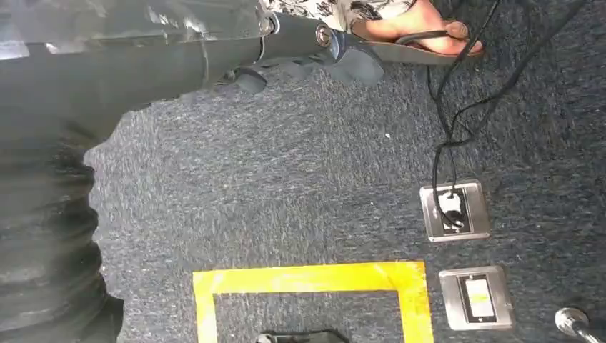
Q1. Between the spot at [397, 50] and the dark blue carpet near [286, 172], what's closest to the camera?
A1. The nearer one is the spot at [397, 50].

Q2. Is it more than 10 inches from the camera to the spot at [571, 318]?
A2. yes

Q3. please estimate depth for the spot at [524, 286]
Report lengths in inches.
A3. Close to 22.1 inches.

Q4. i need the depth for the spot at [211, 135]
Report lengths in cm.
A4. Roughly 80.5 centimetres from the viewpoint.

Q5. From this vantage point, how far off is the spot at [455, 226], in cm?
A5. It's roughly 59.6 centimetres from the lens.

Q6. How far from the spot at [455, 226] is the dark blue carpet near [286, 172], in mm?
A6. I'd say 380 millimetres.

